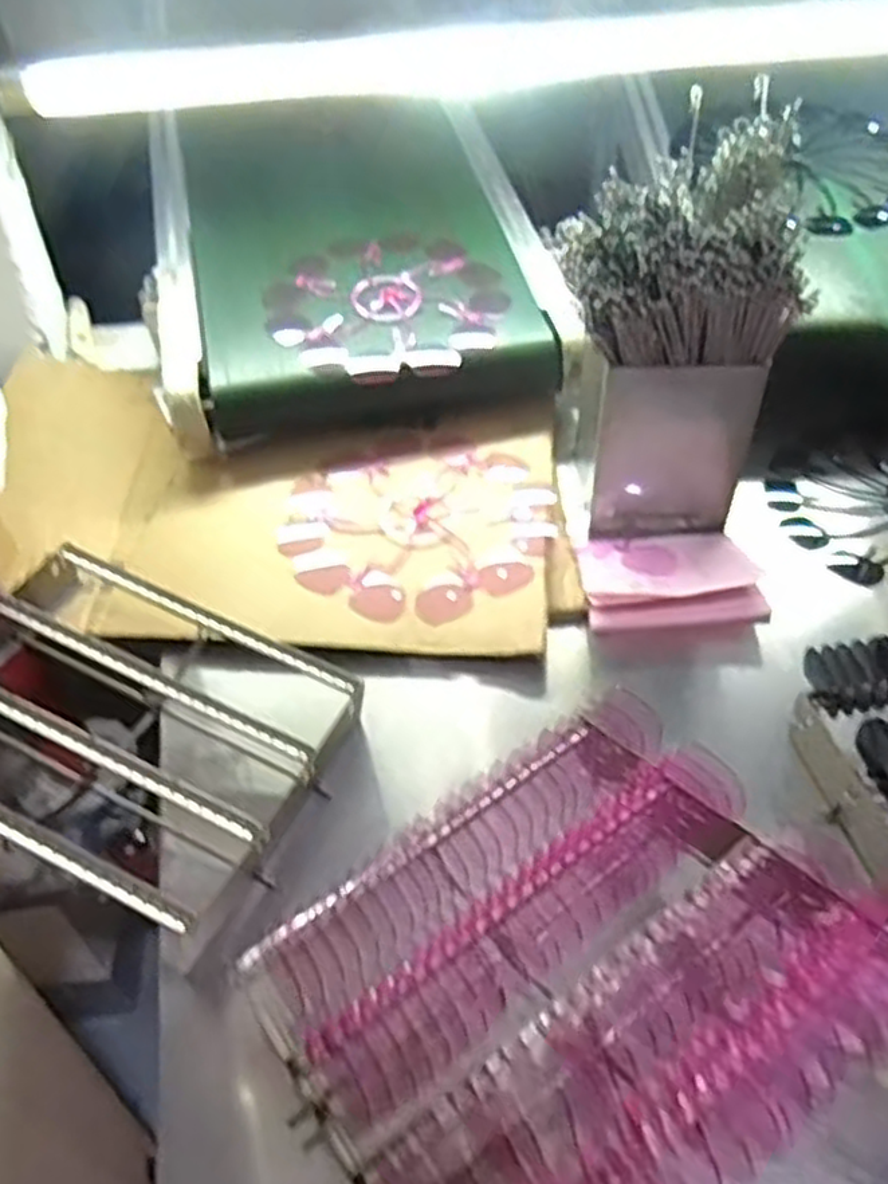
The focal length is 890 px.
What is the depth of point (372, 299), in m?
1.06
